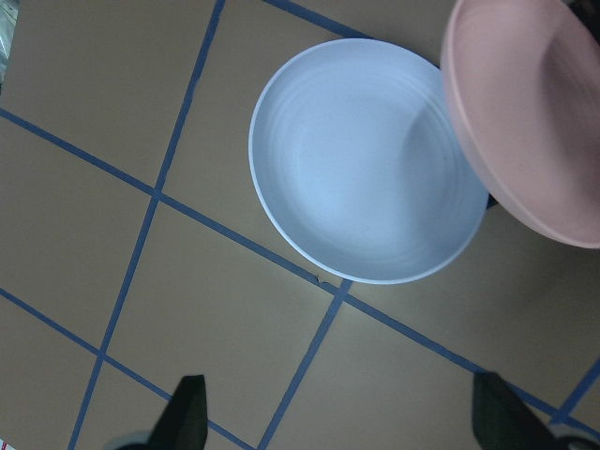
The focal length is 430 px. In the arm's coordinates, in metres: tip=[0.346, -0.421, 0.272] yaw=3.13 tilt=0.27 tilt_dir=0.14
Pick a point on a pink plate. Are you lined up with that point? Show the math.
Pink plate: pixel (521, 60)
Going straight down, the gripper lands at: (384, 262)
Gap right in the picture ≈ 0.095 m
Gap up in the picture ≈ 0.148 m
Picture right, in the arm's axes = (cos(yaw), sin(yaw)) = (cos(3.13), sin(3.13)) = (-1.000, 0.012)
Picture up, in the arm's axes = (-sin(yaw), cos(yaw)) = (-0.012, -1.000)
Move = gap right × picture right + gap up × picture up = 0.095 × (-1.000, 0.012) + 0.148 × (-0.012, -1.000) = (-0.097, -0.147) m
Target = tip + move = (0.346, -0.421) + (-0.097, -0.147) = (0.249, -0.568) m
Distance to move = √((-0.097)² + (-0.147)²) = 0.176 m
Lined up (within 0.02 m)? 0.176 ≥ 0.02, so no
